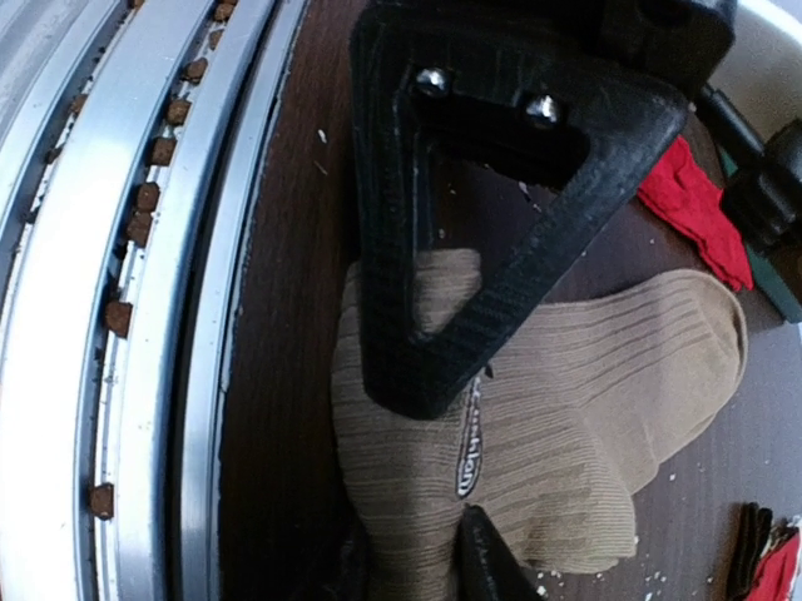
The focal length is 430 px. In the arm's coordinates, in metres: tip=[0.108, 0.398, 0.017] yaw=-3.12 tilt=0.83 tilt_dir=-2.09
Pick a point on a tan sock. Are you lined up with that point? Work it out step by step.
Tan sock: at (583, 378)
Going straight down, the gripper lands at: (413, 526)
Error right in the picture ≈ 0.073 m
Error up in the picture ≈ 0.037 m
Picture right, in the arm's axes = (cos(yaw), sin(yaw)) = (cos(-3.12), sin(-3.12)) = (-1.000, -0.022)
Picture up, in the arm's axes = (-sin(yaw), cos(yaw)) = (0.022, -1.000)
Move = error right × picture right + error up × picture up = 0.073 × (-1.000, -0.022) + 0.037 × (0.022, -1.000) = (-0.072, -0.039) m
New position = tip + move = (0.108, 0.398) + (-0.072, -0.039) = (0.036, 0.359) m
Distance to move = √((-0.072)² + (-0.039)²) = 0.082 m
Lined up (within 0.02 m)? 0.082 ≥ 0.02, so no
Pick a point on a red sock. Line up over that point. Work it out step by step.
Red sock: at (678, 190)
Going straight down, the gripper lands at: (413, 526)
Error right in the picture ≈ 0.181 m
Error up in the picture ≈ 0.143 m
Picture right, in the arm's axes = (cos(yaw), sin(yaw)) = (cos(-3.12), sin(-3.12)) = (-1.000, -0.022)
Picture up, in the arm's axes = (-sin(yaw), cos(yaw)) = (0.022, -1.000)
Move = error right × picture right + error up × picture up = 0.181 × (-1.000, -0.022) + 0.143 × (0.022, -1.000) = (-0.178, -0.147) m
New position = tip + move = (0.108, 0.398) + (-0.178, -0.147) = (-0.070, 0.251) m
Distance to move = √((-0.178)² + (-0.147)²) = 0.231 m
Already lined up (within 0.02 m)? 0.231 ≥ 0.02, so no
